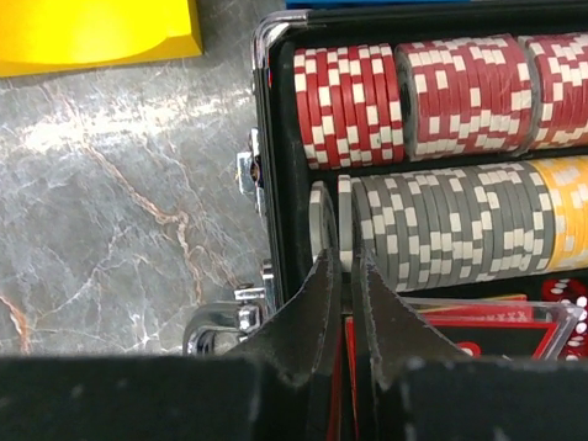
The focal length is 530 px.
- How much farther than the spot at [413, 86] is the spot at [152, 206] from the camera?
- 4.5 cm
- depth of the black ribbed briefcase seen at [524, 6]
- 17.1 cm
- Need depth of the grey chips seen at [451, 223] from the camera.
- 15.9 cm
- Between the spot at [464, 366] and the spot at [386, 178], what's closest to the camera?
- the spot at [464, 366]
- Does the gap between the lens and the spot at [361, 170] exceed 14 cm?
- yep
